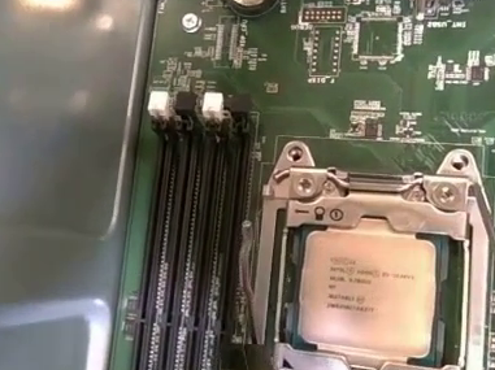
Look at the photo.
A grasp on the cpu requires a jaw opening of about 4.4 centimetres.
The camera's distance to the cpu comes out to 16.8 centimetres.
